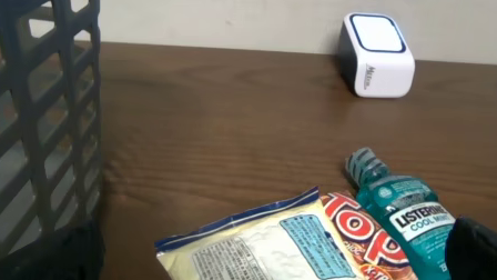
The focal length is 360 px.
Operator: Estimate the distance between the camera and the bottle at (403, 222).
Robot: 27.8 centimeters.
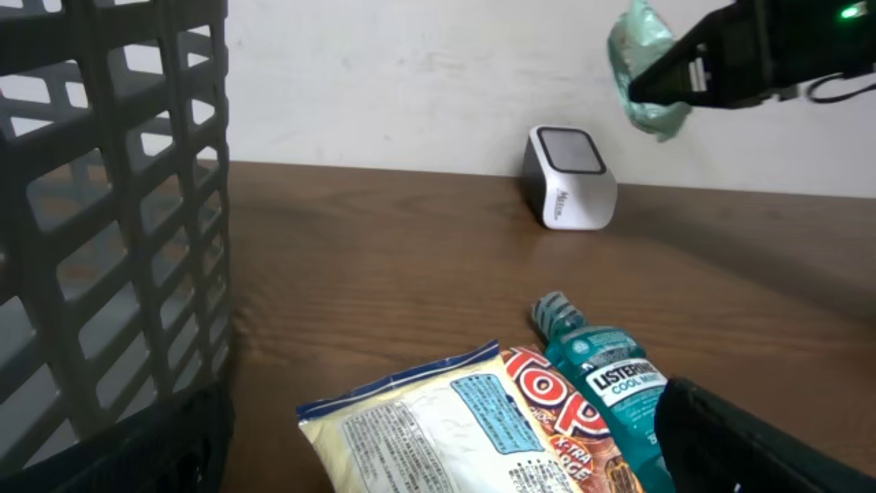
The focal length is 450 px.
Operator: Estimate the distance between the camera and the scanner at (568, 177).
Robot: 48.3 centimeters.
